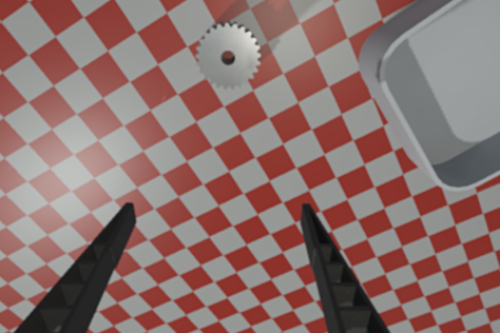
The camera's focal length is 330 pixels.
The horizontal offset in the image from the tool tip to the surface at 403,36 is 3.7 inches to the right.
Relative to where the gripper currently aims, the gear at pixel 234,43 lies 0.2 inches to the right and 2.2 inches up.
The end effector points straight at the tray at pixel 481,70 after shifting 6.5 inches to the right and 1.4 inches up.
